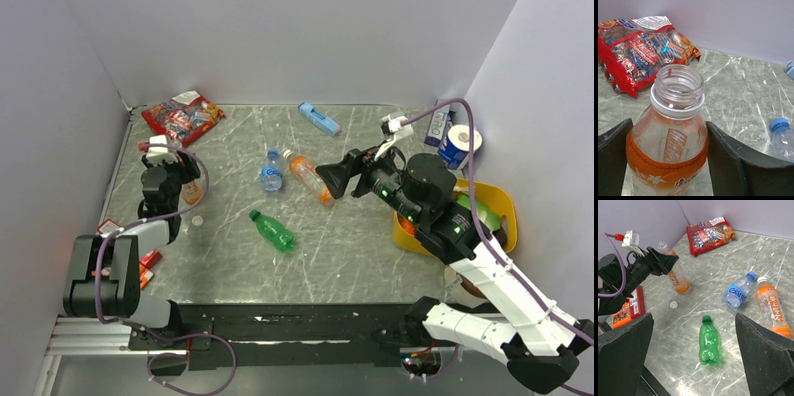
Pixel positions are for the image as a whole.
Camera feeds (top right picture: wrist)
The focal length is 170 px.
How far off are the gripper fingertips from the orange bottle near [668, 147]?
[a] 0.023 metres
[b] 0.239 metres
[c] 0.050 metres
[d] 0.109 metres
[c]
